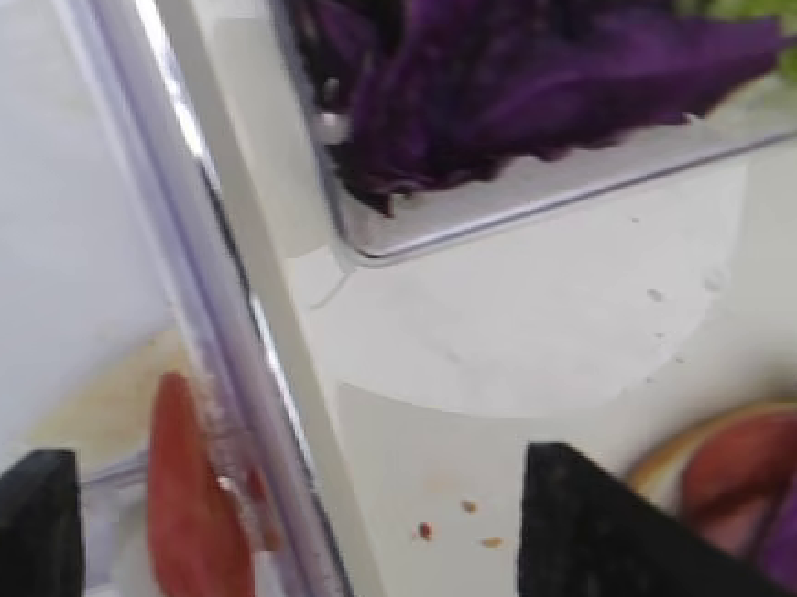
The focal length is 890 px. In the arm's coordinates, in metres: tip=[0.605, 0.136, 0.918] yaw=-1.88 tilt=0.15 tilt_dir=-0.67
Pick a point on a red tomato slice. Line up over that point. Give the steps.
Red tomato slice: at (198, 546)
Going straight down, the gripper lands at: (269, 297)
Offset right in the image ≈ -0.020 m
Offset up in the image ≈ -0.049 m
Image right, in the arm's axes = (cos(yaw), sin(yaw)) = (cos(-1.88), sin(-1.88)) = (-0.304, -0.953)
Image up, in the arm's axes = (-sin(yaw), cos(yaw)) = (0.953, -0.304)
Move = offset right × image right + offset up × image up = -0.020 × (-0.304, -0.953) + (-0.049) × (0.953, -0.304) = (-0.041, 0.034) m
New position = tip + move = (0.605, 0.136) + (-0.041, 0.034) = (0.564, 0.170) m
Distance to move = √((-0.041)² + 0.034²) = 0.053 m
Lined up before the move (within 0.02 m)? 0.053 ≥ 0.02, so no
